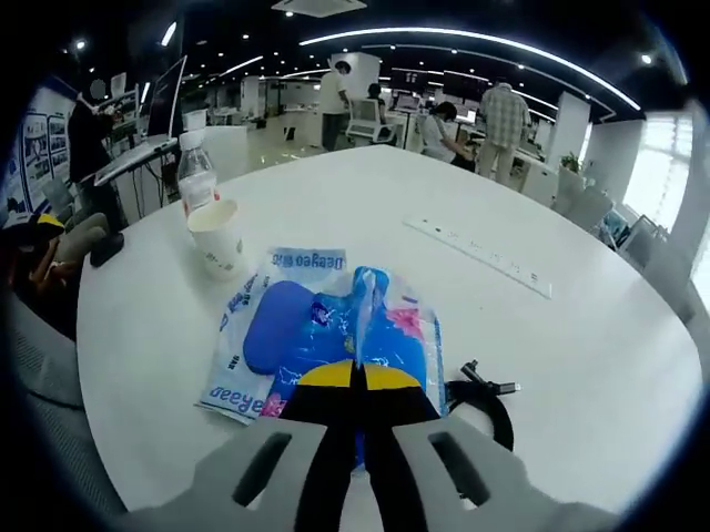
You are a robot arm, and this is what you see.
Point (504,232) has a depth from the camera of 0.376 meters.
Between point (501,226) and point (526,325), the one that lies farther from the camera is point (501,226).
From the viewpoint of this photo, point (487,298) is 0.250 meters away.
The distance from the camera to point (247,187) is 0.455 meters.
